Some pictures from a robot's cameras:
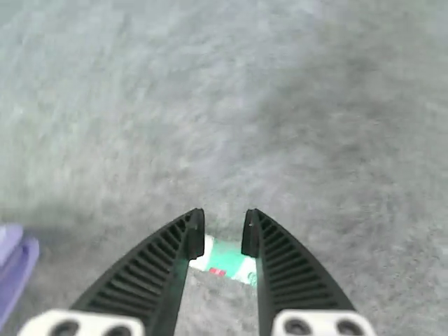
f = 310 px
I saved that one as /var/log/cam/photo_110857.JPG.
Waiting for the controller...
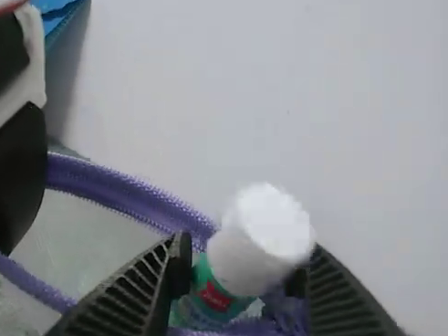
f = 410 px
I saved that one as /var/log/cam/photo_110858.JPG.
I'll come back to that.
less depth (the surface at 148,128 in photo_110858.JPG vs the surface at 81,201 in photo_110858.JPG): The surface at 81,201 in photo_110858.JPG.
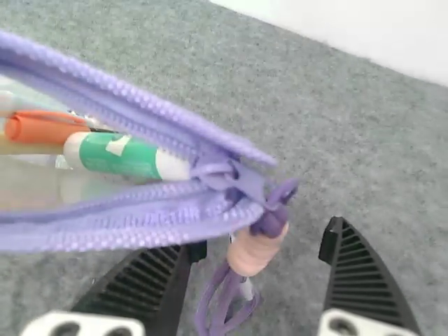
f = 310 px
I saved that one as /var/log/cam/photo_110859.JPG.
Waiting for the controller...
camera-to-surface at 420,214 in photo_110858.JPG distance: 419 mm.
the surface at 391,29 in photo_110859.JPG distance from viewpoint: 357 mm.
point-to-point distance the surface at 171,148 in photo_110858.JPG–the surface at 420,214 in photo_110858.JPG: 298 mm.
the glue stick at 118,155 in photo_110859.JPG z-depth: 138 mm.
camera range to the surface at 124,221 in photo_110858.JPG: 447 mm.
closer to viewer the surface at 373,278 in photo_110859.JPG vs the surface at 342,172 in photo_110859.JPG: The surface at 373,278 in photo_110859.JPG.
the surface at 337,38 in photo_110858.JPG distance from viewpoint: 420 mm.
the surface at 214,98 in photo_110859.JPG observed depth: 315 mm.
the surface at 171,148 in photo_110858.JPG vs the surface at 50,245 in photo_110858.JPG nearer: The surface at 50,245 in photo_110858.JPG.
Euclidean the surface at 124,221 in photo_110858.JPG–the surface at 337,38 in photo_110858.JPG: 295 mm.
